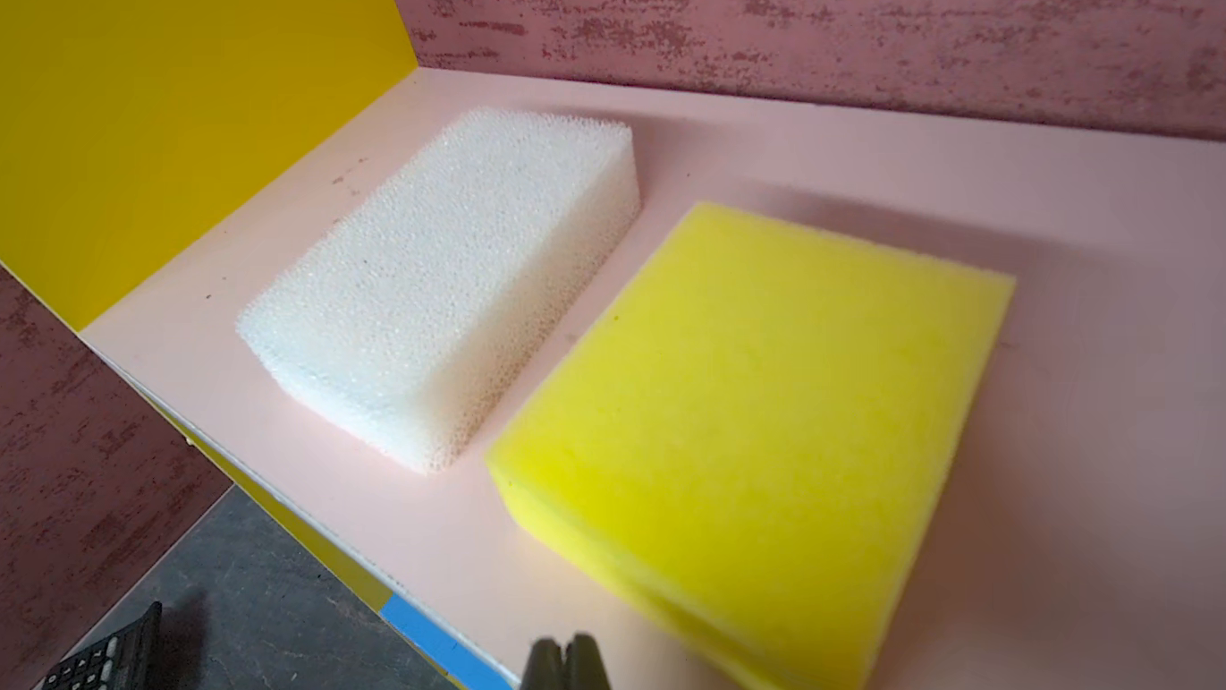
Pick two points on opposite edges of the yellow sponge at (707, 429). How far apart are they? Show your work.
True span ≈ 7.0 cm
Opposite edges: (556, 370), (929, 517)
Apparent span = √((929 - 556)² + (517 - 370)²) = 401 px
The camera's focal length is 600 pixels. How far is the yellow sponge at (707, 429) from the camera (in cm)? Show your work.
Distance from the camera = focal length × true span / apparent span = 600 × 7.0 / 401 = 10.5 cm
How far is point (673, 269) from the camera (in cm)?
14.1
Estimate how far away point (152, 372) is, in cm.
20.6
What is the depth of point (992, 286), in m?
0.118
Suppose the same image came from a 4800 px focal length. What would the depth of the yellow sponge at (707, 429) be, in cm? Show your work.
Distance from the camera = focal length × true span / apparent span = 4800 × 7.0 / 401 = 83.8 cm
